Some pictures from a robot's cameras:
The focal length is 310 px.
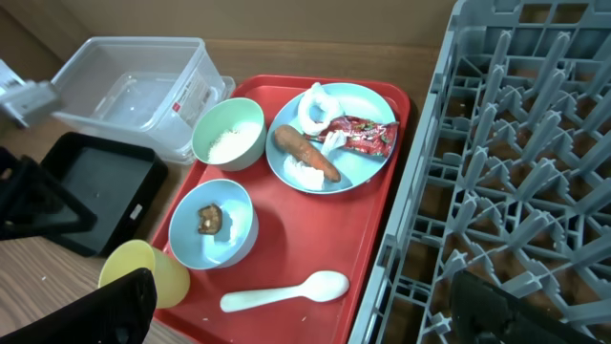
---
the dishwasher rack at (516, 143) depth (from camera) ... 36.4 centimetres
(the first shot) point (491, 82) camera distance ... 34.1 centimetres
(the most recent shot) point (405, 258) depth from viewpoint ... 34.2 centimetres
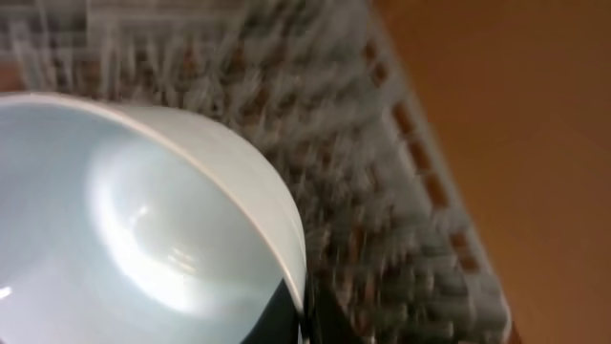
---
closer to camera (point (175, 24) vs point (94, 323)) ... Point (94, 323)
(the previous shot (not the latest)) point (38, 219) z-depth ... 23.9 centimetres
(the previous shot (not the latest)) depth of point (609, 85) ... 35.5 centimetres
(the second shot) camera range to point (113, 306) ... 12.4 centimetres
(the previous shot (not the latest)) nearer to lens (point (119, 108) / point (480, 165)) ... Point (480, 165)
